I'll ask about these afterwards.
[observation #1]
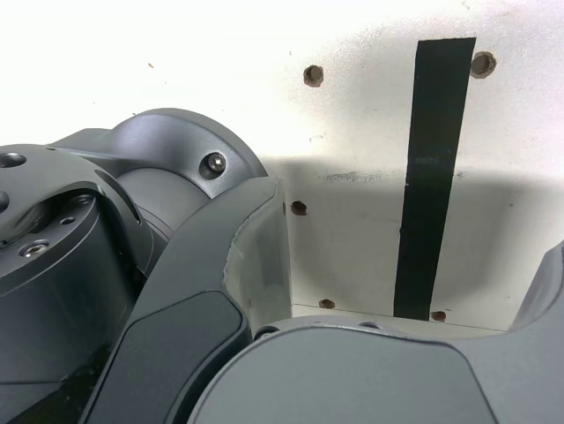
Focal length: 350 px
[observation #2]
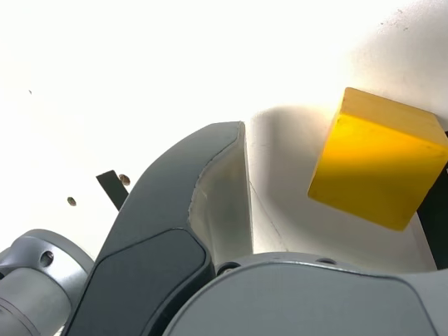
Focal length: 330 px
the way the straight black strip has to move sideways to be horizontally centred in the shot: left.
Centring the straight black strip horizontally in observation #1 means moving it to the left.
